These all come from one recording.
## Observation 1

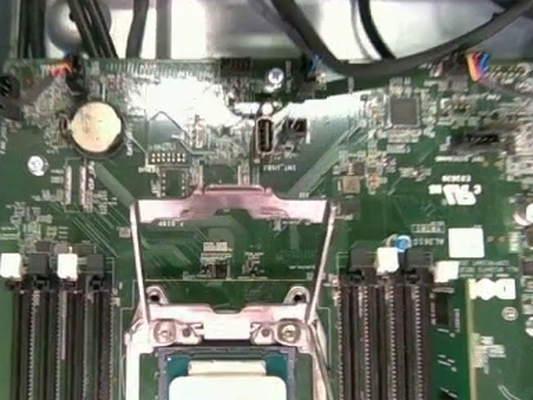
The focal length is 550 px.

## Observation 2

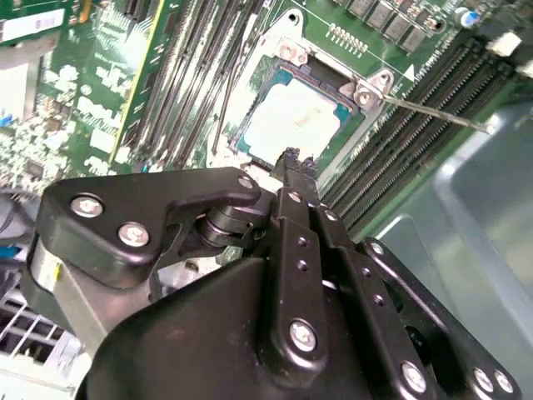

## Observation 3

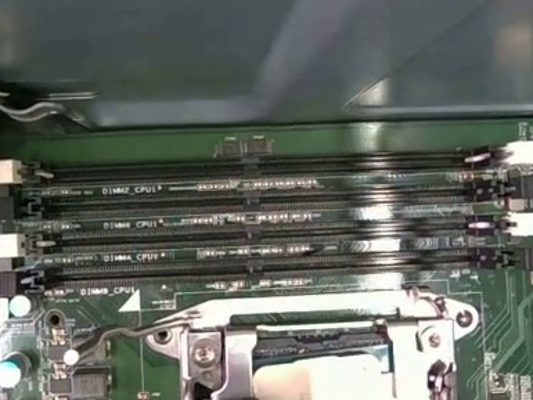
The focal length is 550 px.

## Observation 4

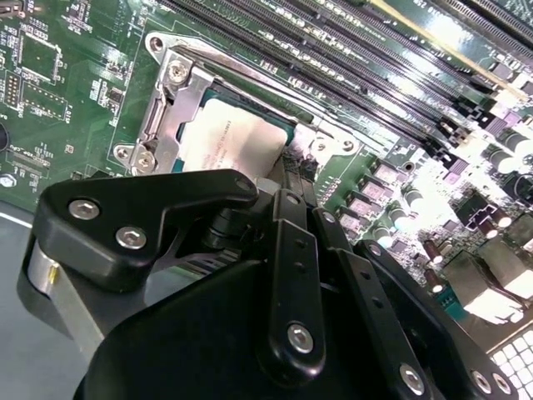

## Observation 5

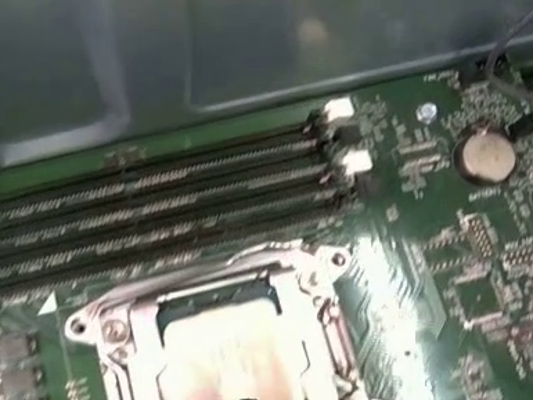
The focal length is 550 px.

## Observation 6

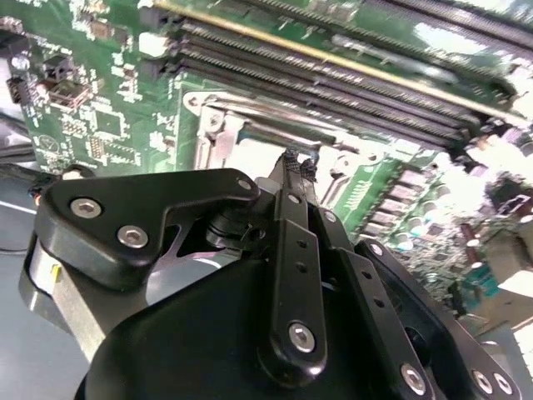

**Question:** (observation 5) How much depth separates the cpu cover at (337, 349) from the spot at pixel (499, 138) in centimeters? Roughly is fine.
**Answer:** 3

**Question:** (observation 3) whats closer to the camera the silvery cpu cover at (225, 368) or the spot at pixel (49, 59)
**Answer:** spot at pixel (49, 59)

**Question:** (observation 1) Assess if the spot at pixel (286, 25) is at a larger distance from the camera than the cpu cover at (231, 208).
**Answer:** no

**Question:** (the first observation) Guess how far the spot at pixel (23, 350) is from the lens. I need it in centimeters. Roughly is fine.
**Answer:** 19

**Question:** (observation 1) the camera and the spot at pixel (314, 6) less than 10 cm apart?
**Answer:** no

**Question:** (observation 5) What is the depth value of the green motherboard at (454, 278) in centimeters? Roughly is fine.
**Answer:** 21

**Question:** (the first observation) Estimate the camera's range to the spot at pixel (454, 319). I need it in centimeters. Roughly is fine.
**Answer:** 20

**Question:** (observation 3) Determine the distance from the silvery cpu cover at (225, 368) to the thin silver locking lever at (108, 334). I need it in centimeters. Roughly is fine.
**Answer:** 4

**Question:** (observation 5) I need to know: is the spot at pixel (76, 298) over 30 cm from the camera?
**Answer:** no

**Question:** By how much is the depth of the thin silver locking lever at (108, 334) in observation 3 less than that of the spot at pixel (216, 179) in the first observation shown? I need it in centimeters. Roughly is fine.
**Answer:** 6

